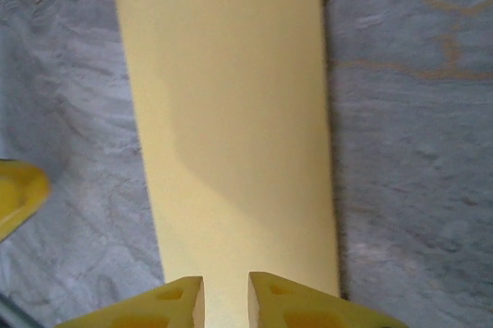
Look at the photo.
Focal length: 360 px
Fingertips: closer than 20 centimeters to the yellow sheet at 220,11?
Yes
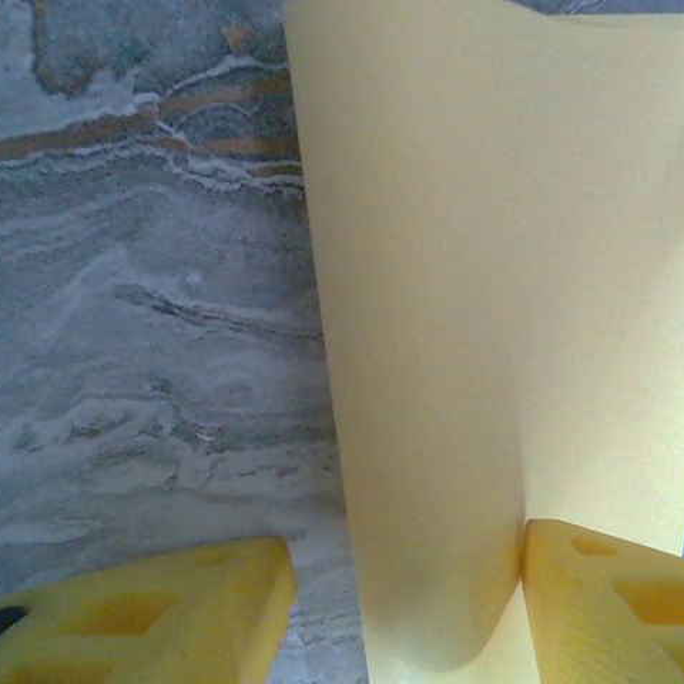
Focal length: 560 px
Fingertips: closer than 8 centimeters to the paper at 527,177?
Yes
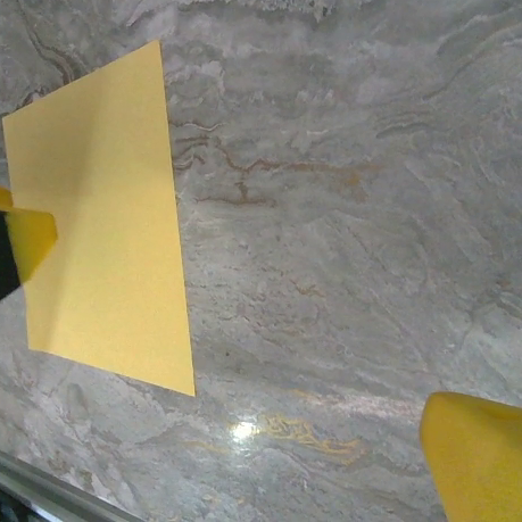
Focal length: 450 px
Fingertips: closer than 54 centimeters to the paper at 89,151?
Yes
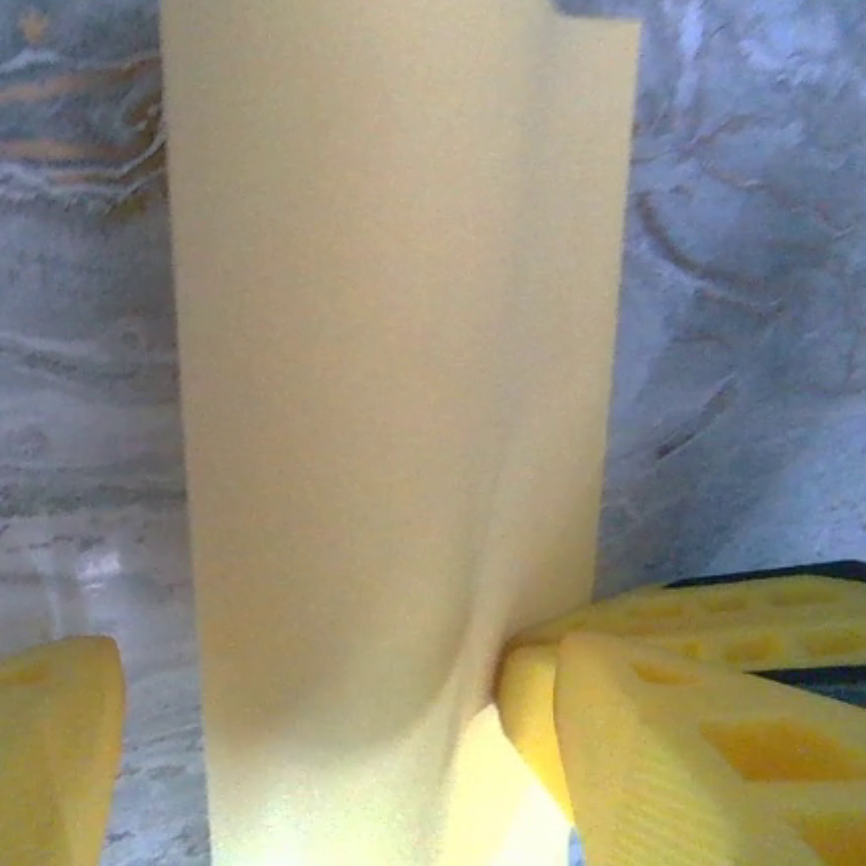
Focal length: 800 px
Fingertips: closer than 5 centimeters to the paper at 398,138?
No
